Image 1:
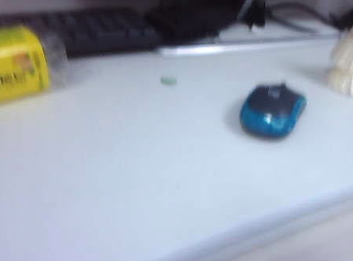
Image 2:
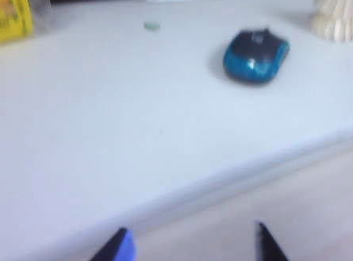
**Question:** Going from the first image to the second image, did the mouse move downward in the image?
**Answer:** no

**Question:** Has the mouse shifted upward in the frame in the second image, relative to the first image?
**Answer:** yes

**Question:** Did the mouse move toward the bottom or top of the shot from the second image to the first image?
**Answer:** bottom

